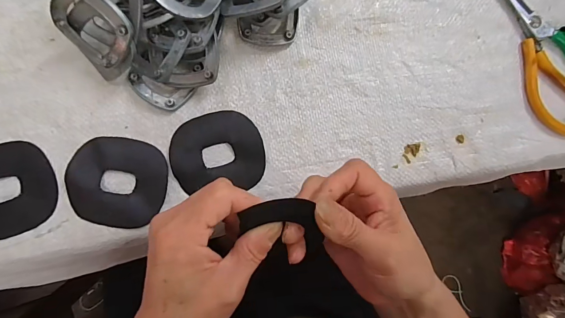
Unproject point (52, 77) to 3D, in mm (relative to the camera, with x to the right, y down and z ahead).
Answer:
(-203, -72, 305)

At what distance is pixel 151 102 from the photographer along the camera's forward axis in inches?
11.97

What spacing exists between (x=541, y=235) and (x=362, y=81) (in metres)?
1.028

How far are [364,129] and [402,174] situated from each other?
2.22 inches

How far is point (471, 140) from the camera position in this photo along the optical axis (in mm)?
339

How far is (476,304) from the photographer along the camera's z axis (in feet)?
3.579

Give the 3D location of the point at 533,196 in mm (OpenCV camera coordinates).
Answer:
(789, 118, 1088)

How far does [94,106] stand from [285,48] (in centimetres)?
18.1

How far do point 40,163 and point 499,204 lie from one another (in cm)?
117.0

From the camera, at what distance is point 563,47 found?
0.349 metres

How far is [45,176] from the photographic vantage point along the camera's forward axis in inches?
11.59

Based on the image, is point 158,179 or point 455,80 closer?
point 158,179

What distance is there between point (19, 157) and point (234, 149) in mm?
182

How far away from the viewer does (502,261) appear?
1091 millimetres

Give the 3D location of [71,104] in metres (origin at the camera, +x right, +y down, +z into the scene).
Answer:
(-0.186, -0.048, 0.305)

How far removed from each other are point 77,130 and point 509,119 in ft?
1.335

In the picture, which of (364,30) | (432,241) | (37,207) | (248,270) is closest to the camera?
(248,270)

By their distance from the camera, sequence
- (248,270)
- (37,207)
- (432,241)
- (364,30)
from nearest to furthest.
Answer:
(248,270) → (37,207) → (364,30) → (432,241)

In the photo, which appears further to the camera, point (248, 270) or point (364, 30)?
point (364, 30)

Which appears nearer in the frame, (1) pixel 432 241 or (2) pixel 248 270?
(2) pixel 248 270

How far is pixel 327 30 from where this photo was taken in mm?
333

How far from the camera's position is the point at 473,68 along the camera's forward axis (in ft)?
1.133

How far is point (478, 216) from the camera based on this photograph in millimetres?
1088
